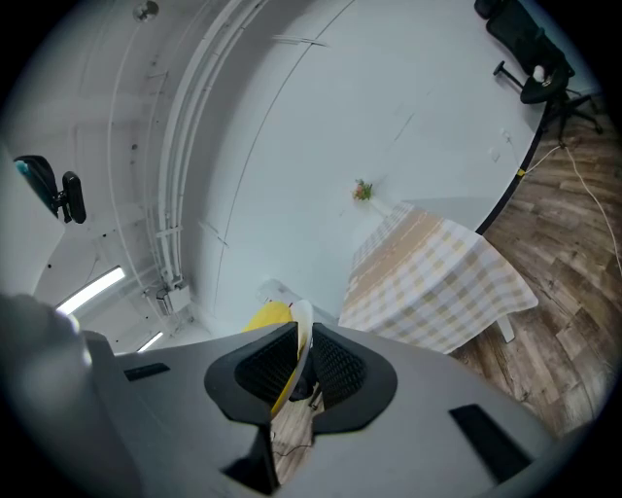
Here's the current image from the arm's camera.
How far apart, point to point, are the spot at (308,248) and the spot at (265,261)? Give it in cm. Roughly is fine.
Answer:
65 centimeters
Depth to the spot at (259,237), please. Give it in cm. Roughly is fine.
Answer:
171 centimeters
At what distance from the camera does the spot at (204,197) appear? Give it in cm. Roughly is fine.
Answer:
182 centimeters
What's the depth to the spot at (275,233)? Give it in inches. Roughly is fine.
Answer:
63 inches
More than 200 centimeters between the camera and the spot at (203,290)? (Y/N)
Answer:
Y
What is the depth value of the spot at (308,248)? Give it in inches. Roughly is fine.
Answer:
60 inches
